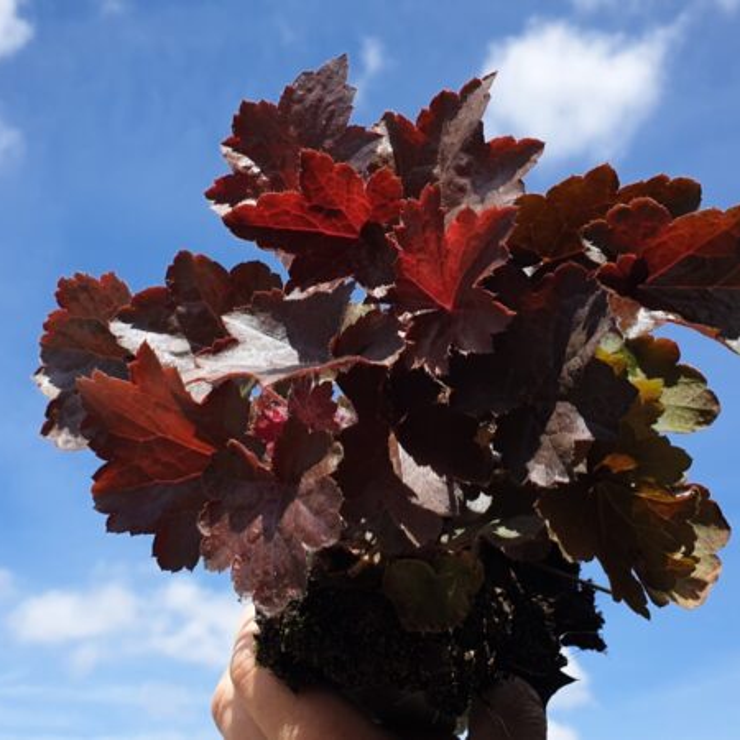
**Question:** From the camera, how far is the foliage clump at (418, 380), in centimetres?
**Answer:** Maybe 44.3 cm.

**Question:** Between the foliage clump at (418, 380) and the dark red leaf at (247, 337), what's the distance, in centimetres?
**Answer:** ~4.6 cm

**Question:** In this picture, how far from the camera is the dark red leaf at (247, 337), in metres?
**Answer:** I'd say 0.441 m.

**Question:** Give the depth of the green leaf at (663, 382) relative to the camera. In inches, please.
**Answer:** It's roughly 18.7 in from the lens.

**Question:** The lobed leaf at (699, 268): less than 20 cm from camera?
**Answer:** no

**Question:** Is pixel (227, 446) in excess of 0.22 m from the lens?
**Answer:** yes

